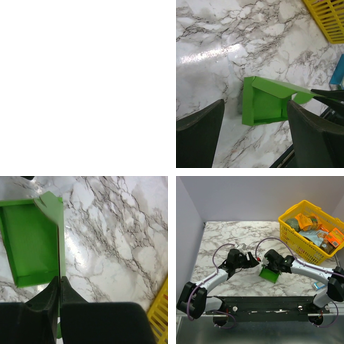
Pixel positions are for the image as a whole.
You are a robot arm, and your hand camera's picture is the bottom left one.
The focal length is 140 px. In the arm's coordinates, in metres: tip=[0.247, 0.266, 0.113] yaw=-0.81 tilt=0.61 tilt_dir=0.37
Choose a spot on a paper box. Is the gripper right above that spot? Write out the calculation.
Paper box: pixel (28, 240)
Spot straight below the gripper: (48, 256)
Offset right in the picture: about -0.030 m
Offset up in the picture: about 0.030 m
Picture right, in the arm's axes = (cos(yaw), sin(yaw)) = (cos(-0.81), sin(-0.81)) = (0.689, -0.724)
Picture up, in the arm's axes = (-sin(yaw), cos(yaw)) = (0.724, 0.689)
Move = offset right * picture right + offset up * picture up = -0.030 * (0.689, -0.724) + 0.030 * (0.724, 0.689) = (0.001, 0.042) m
New position = tip + move = (0.247, 0.266) + (0.001, 0.042) = (0.248, 0.308) m
Length of the move = sqrt(0.001^2 + 0.042^2) = 0.042 m
Lined up (within 0.02 m)? 0.042 >= 0.02, so no
